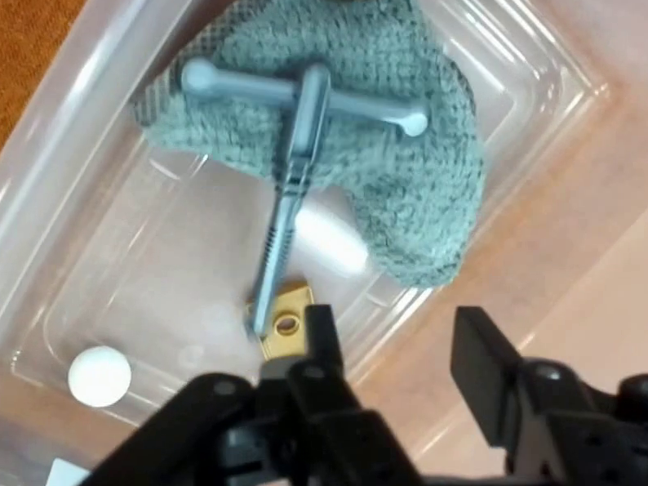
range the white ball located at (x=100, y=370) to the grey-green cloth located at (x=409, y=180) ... 22.1 centimetres
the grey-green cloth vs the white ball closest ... The grey-green cloth
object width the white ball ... 3.7 centimetres
